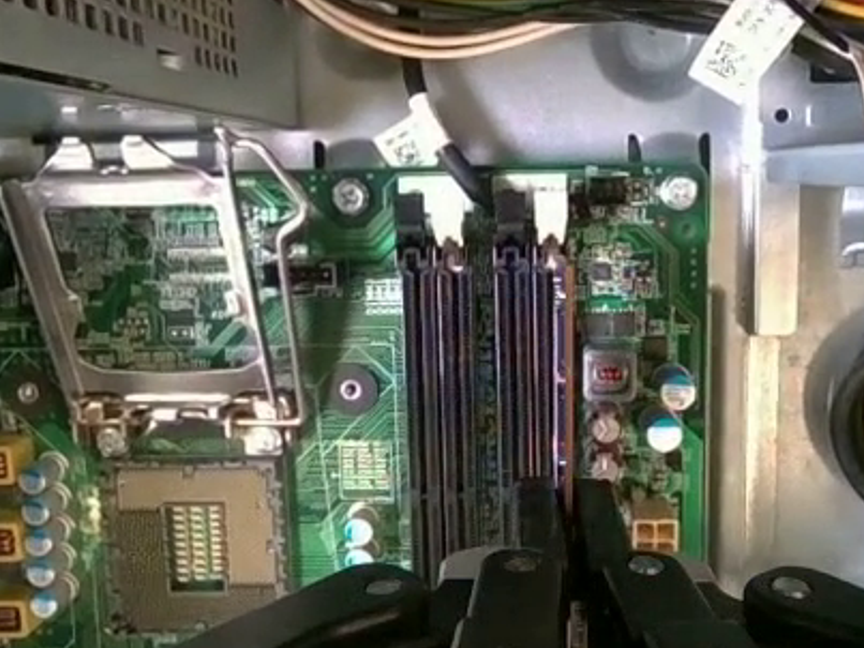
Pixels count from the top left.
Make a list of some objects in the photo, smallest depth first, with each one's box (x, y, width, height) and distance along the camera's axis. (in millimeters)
- silver capacitor: [21, 485, 50, 43], 187 mm
- silver capacitor: [26, 515, 47, 43], 188 mm
- silver capacitor: [24, 543, 53, 47], 189 mm
- silver capacitor: [17, 451, 52, 45], 190 mm
- silver capacitor: [30, 573, 49, 47], 191 mm

